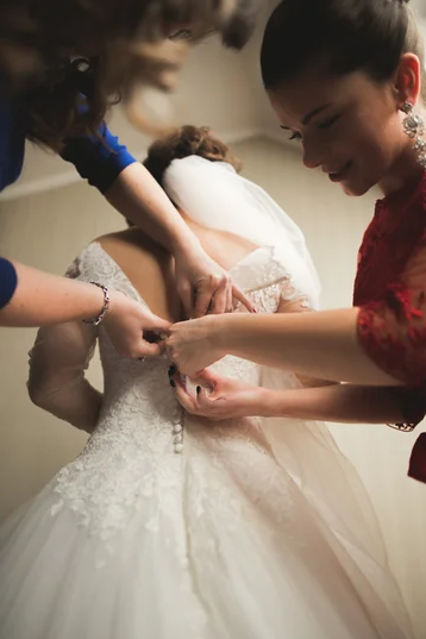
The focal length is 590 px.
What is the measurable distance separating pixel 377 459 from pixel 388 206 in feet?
2.77

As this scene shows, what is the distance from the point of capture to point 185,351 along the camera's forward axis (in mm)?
811

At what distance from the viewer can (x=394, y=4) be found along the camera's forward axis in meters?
0.71

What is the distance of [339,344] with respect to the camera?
0.62 meters

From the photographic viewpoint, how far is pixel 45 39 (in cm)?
52

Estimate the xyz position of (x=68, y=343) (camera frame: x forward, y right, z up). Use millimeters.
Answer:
(1021, -250, -41)

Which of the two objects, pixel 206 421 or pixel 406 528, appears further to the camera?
pixel 406 528

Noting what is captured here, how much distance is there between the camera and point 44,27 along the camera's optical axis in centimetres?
51

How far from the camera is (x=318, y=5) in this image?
2.27ft

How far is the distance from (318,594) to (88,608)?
0.93ft

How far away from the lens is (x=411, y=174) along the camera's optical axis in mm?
762

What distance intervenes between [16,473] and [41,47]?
1.30m

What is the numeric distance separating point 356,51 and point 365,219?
3.83 ft

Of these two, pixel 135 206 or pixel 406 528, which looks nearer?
pixel 135 206

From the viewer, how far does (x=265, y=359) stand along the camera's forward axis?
27.7 inches

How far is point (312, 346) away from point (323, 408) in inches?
10.7

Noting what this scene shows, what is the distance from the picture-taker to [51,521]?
80 cm

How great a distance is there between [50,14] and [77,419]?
2.74 ft

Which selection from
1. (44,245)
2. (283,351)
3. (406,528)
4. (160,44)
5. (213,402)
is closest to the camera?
(160,44)

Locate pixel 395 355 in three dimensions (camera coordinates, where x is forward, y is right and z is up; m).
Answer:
(0.59, 0.18, -0.04)

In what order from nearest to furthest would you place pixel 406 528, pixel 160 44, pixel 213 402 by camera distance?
pixel 160 44
pixel 213 402
pixel 406 528

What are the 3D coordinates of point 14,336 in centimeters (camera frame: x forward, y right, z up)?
(171, -57, -5)
